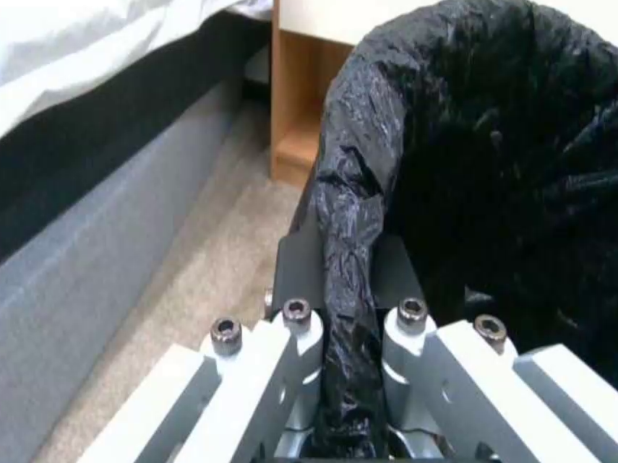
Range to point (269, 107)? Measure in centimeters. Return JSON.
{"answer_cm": 113.8}
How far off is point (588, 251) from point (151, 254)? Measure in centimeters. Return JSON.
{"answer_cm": 61.7}
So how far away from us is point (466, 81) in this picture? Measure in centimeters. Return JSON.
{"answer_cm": 16.0}
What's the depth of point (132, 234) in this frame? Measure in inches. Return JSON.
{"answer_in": 22.4}
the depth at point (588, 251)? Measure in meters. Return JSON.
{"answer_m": 0.193}
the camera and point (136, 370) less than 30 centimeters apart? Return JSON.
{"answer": false}
